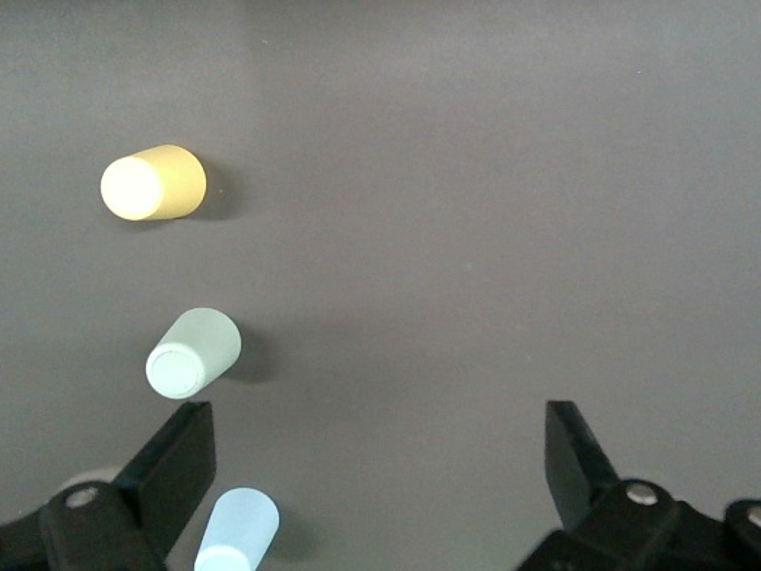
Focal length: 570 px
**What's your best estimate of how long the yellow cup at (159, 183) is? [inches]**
It's 3.9 in long.

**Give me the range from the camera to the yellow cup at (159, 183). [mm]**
507 mm or so.

